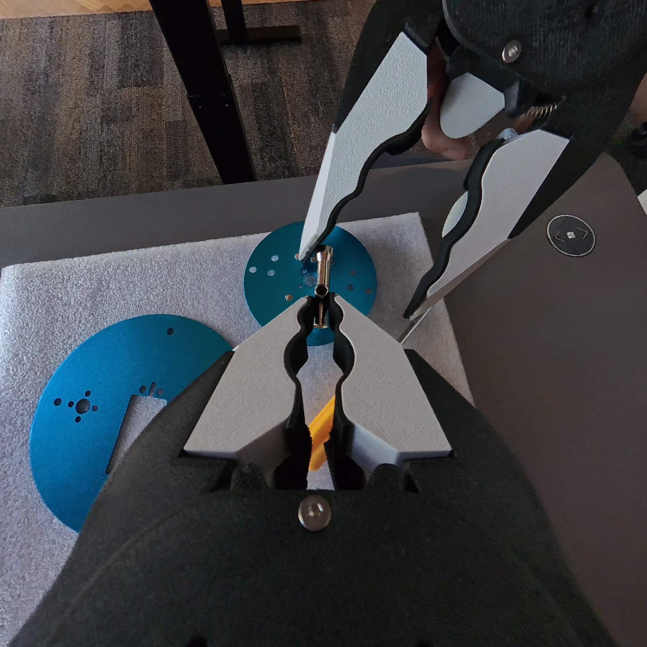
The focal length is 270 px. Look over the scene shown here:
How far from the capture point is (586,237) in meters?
0.196

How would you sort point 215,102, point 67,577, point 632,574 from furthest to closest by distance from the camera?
1. point 215,102
2. point 632,574
3. point 67,577

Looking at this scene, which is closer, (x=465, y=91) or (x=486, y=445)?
(x=486, y=445)

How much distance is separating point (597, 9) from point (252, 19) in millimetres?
1834

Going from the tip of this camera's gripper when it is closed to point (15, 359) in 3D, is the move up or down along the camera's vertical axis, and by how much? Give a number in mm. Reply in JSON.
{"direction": "down", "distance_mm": 36}

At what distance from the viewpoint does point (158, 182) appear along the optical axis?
1030mm

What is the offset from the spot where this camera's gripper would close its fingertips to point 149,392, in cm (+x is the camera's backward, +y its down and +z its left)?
(-0.5, 5.4, 10.0)

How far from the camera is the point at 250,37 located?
3.961 feet

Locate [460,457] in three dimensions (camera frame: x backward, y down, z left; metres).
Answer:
(-0.063, 0.031, -0.032)

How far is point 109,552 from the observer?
0.160 ft

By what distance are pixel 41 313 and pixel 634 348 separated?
37.7 centimetres

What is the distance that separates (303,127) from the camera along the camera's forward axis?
3.682 ft

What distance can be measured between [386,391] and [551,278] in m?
0.183

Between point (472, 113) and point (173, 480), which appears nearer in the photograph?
point (173, 480)

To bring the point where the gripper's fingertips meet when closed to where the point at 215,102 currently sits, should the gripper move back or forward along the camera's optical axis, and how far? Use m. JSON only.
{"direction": "forward", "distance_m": 0.339}

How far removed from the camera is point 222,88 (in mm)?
474

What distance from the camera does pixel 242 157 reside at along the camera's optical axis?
23.92 inches

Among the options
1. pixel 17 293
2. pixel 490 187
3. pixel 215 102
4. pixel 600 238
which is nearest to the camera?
pixel 490 187

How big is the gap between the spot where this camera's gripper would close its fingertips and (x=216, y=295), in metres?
0.073

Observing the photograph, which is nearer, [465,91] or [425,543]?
[425,543]

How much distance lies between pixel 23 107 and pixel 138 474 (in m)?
1.816

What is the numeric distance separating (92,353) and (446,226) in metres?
0.232

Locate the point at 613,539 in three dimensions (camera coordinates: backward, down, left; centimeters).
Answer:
(-14.6, 11.6, -15.6)

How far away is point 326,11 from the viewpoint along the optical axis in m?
1.309

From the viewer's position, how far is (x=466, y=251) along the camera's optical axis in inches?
5.26

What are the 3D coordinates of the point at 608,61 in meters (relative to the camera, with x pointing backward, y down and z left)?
(-0.094, -0.091, -0.099)

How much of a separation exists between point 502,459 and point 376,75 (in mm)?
142
